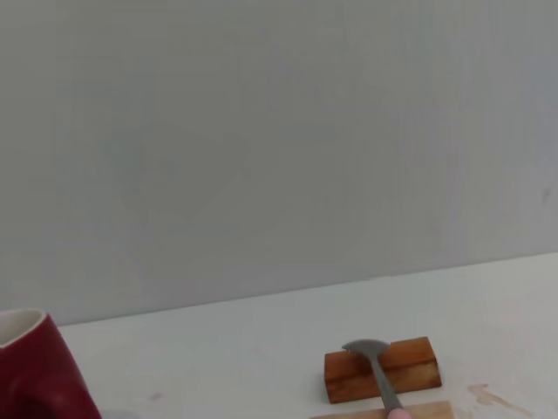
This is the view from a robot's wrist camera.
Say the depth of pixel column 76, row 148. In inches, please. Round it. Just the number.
19
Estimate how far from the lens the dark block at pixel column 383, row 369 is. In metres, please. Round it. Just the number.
0.29
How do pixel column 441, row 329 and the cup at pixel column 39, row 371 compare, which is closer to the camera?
cup at pixel column 39, row 371
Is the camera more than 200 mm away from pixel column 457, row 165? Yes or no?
yes
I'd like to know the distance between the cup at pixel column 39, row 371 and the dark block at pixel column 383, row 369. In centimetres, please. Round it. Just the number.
17
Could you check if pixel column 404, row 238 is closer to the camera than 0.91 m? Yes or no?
yes
